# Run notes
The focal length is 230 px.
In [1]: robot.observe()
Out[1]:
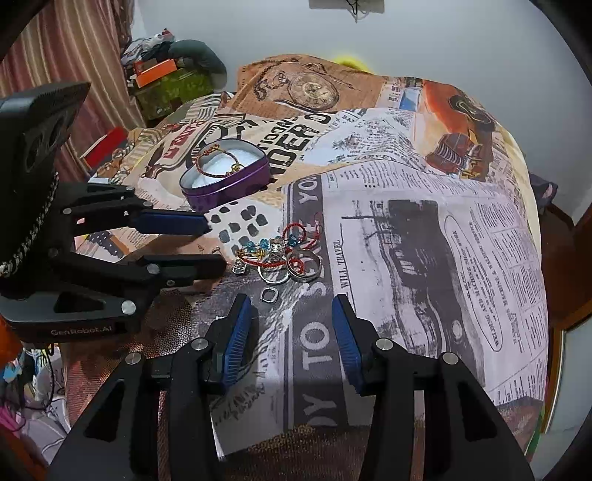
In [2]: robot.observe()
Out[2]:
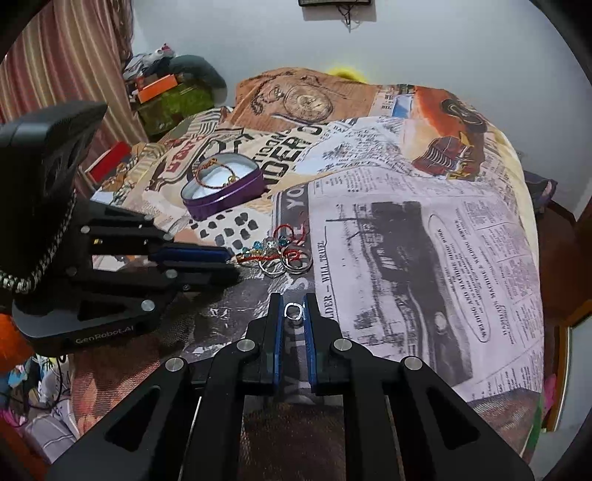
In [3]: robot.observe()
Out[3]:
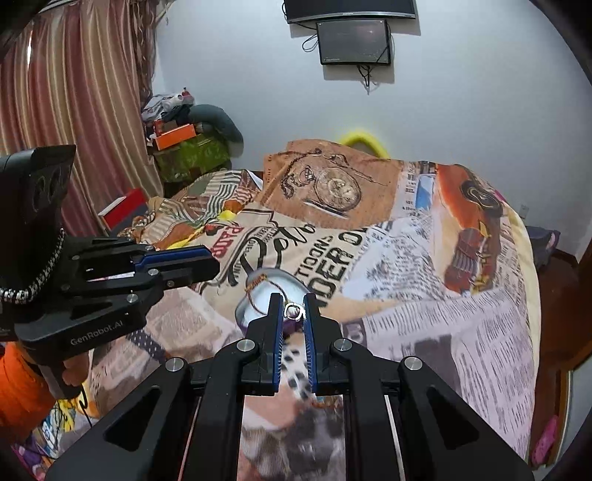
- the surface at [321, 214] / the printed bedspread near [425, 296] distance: 0.347 m
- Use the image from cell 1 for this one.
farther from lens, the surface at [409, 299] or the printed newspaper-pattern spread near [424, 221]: the printed newspaper-pattern spread near [424, 221]
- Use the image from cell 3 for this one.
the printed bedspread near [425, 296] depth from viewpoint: 0.251 m
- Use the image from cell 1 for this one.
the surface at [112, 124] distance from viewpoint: 1.181 m
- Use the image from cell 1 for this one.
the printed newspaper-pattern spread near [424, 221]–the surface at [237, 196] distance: 0.189 m
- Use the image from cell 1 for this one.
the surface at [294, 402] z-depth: 0.086 m
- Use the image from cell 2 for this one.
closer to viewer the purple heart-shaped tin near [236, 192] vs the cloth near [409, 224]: the cloth
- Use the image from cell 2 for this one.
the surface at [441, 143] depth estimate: 0.352 m
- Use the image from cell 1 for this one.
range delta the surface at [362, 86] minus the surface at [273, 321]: 0.399 m
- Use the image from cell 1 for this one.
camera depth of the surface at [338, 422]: 0.078 m
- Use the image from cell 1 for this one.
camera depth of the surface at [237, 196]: 0.238 m
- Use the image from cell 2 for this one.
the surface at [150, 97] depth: 1.087 m
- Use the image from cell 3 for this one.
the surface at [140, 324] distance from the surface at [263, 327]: 0.066 m
